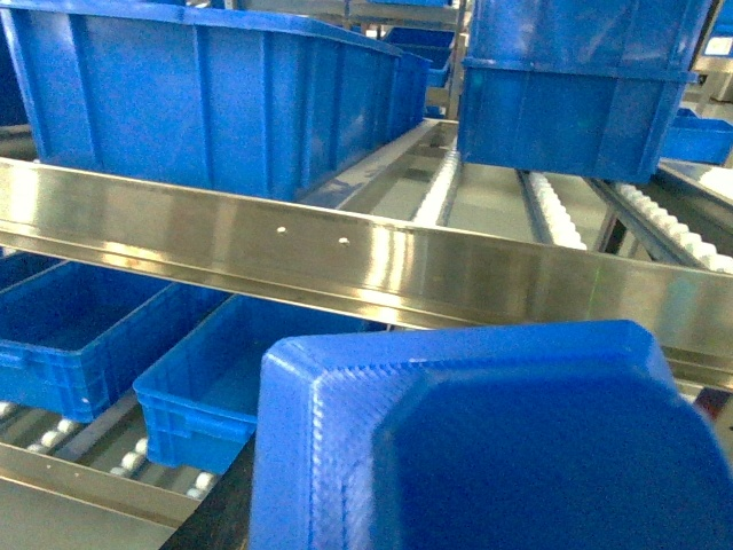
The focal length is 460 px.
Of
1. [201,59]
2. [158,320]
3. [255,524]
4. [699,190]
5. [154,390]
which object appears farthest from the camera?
[158,320]

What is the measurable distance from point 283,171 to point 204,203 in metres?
0.085

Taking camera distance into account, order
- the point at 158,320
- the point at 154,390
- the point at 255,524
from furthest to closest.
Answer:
the point at 158,320 → the point at 154,390 → the point at 255,524

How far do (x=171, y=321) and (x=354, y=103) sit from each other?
0.741 meters

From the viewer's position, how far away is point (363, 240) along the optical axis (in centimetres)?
40.4

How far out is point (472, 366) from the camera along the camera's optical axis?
0.235ft

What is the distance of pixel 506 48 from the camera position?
746 mm

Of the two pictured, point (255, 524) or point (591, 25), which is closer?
point (255, 524)

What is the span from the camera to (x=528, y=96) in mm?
762

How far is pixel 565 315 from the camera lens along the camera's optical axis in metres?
0.391

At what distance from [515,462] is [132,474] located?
3.025 feet

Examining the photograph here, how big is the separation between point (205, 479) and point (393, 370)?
33.35 inches

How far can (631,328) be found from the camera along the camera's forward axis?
0.081 meters

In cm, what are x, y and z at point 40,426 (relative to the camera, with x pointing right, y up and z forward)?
(-65.5, -27.3, 89.6)

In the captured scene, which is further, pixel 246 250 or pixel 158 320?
pixel 158 320

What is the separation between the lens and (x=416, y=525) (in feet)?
0.173

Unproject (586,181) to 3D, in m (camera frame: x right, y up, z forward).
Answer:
(0.388, 0.196, 0.854)

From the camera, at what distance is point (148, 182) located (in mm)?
420

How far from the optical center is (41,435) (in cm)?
87.9

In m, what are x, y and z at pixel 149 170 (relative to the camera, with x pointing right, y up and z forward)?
(-0.240, 0.123, 0.485)

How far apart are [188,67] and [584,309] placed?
41.5cm

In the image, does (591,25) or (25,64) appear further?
(591,25)

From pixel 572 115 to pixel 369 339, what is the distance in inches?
31.54
